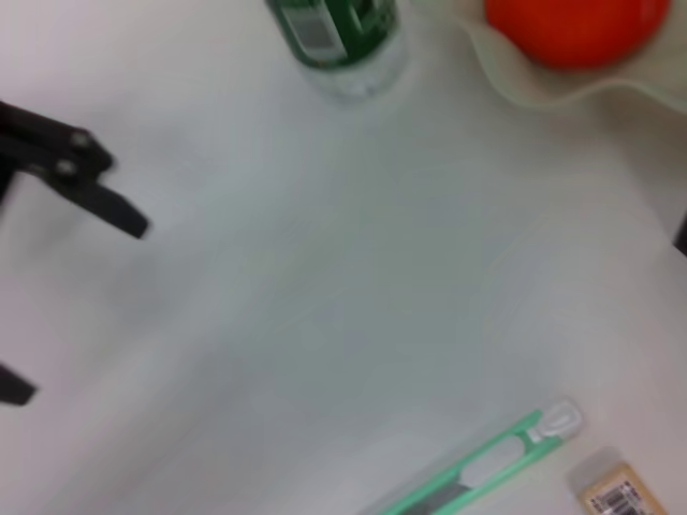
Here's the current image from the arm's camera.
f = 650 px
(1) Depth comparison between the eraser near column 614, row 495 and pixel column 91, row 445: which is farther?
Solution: The more distant is pixel column 91, row 445.
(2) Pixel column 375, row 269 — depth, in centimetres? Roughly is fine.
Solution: I'd estimate 31 cm.
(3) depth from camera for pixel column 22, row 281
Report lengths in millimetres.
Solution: It's about 358 mm away.
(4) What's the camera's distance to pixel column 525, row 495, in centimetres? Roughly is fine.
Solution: 26 cm or so.
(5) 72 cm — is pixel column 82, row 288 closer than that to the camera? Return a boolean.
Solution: true
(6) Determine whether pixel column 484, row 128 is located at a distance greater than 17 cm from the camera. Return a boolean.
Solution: true
